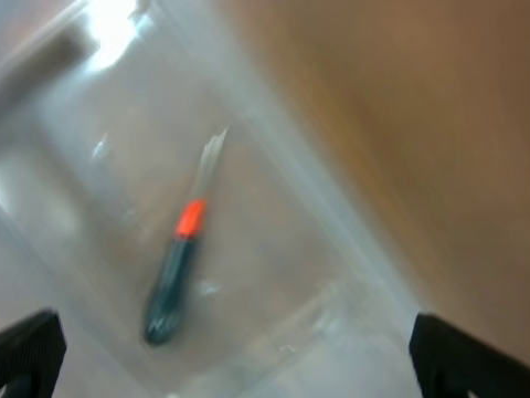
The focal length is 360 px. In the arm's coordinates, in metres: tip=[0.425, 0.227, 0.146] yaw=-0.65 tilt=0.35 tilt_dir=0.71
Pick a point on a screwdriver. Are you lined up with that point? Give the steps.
Screwdriver: at (165, 310)
Where the gripper would land: (222, 228)
Error right in the picture ≈ -0.039 m
Error up in the picture ≈ -0.057 m
Picture right, in the arm's axes = (cos(yaw), sin(yaw)) = (cos(-0.65), sin(-0.65)) = (0.796, -0.605)
Picture up, in the arm's axes = (-sin(yaw), cos(yaw)) = (0.605, 0.796)
Move = error right × picture right + error up × picture up = -0.039 × (0.796, -0.605) + (-0.057) × (0.605, 0.796) = (-0.066, -0.022) m
Target = tip + move = (0.425, 0.227) + (-0.066, -0.022) = (0.359, 0.205) m
Length of the move = √((-0.066)² + (-0.022)²) = 0.070 m
Lined up (within 0.02 m)? 0.070 ≥ 0.02, so no
